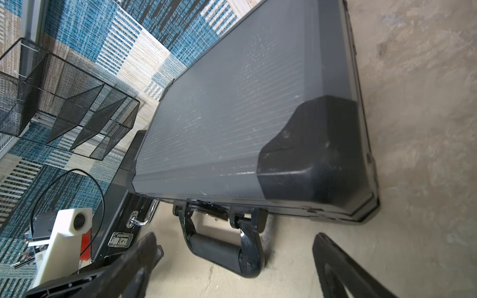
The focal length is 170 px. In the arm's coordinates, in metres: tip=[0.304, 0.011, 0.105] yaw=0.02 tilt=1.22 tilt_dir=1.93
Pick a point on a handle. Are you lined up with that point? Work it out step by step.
Handle: at (241, 259)
Spot straight below the gripper: (307, 257)
Gap right in the picture ≈ -0.058 m
Gap up in the picture ≈ 0.000 m
Picture right, in the arm's axes = (cos(yaw), sin(yaw)) = (cos(0.02), sin(0.02)) = (1.000, 0.020)
Picture up, in the arm's axes = (-sin(yaw), cos(yaw)) = (-0.020, 1.000)
Move = gap right × picture right + gap up × picture up = -0.058 × (1.000, 0.020) + 0.000 × (-0.020, 1.000) = (-0.058, -0.001) m
Target = tip + move = (0.304, 0.011) + (-0.058, -0.001) = (0.246, 0.010) m
Length of the move = √((-0.058)² + (-0.001)²) = 0.058 m
Lined up (within 0.02 m)? 0.058 ≥ 0.02, so no
